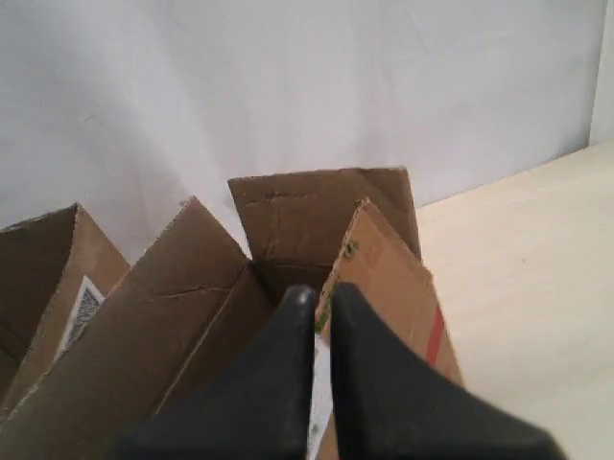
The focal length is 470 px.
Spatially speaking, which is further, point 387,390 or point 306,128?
point 306,128

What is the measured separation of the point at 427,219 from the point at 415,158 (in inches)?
3.19

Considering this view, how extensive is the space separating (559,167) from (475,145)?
0.11 metres

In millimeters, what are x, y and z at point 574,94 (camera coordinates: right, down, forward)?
(317, -139, 565)

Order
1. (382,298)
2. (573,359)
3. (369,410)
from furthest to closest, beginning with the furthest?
1. (573,359)
2. (382,298)
3. (369,410)

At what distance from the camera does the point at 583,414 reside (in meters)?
0.38

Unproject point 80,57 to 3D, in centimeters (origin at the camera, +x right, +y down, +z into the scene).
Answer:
(-21.0, -14.3, 44.4)

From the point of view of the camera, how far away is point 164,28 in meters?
0.44

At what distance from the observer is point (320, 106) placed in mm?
516

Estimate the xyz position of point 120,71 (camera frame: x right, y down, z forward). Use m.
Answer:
(-0.178, -0.134, 0.457)

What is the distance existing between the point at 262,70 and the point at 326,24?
0.256 feet

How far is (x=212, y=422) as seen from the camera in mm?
58

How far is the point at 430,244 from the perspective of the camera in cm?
56.6

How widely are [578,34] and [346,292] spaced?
54.7 cm

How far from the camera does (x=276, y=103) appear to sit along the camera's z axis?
505mm

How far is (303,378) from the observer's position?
7.4 centimetres

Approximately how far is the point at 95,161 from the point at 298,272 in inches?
11.08

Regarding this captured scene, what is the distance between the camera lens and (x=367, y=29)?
481 mm

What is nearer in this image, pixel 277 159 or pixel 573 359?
pixel 573 359

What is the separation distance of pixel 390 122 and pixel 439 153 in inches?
3.21

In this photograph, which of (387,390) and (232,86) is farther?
(232,86)

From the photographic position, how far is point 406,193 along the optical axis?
26.9cm

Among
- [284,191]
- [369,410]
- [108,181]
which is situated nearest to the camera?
[369,410]
